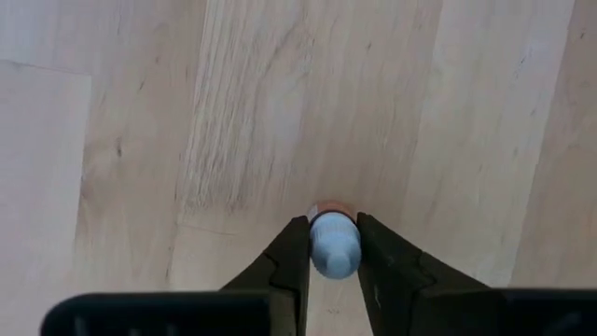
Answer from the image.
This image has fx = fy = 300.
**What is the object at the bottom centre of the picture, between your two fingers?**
It is a small object with a rounded, pale bluish-white end, like a cap.

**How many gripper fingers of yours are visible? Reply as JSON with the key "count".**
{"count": 2}

**Which sits in front relative to the camera, the whitish cap at pixel column 333, row 245 or point column 75, row 209? Return JSON.**
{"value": "whitish cap at pixel column 333, row 245"}

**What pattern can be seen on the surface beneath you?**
The surface has a wood grain pattern with streaks, and seams between its boards.

